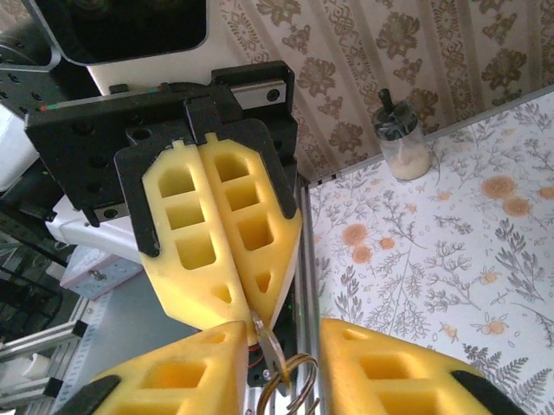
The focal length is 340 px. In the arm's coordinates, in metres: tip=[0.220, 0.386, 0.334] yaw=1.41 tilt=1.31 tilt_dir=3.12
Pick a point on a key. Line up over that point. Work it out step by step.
Key: at (277, 350)
Going straight down, the gripper lands at: (283, 335)
Offset right in the picture ≈ 0.002 m
Offset up in the picture ≈ -0.008 m
Picture right, in the arm's axes = (cos(yaw), sin(yaw)) = (cos(1.41), sin(1.41)) = (0.160, 0.987)
Picture up, in the arm's axes = (-sin(yaw), cos(yaw)) = (-0.987, 0.160)
Move = offset right × picture right + offset up × picture up = 0.002 × (0.160, 0.987) + (-0.008) × (-0.987, 0.160) = (0.008, 0.001) m
Goal = tip + move = (0.220, 0.386) + (0.008, 0.001) = (0.228, 0.387) m
Distance to move = √(0.008² + 0.001²) = 0.008 m
Already lined up (within 0.02 m)? 0.008 < 0.02, so yes
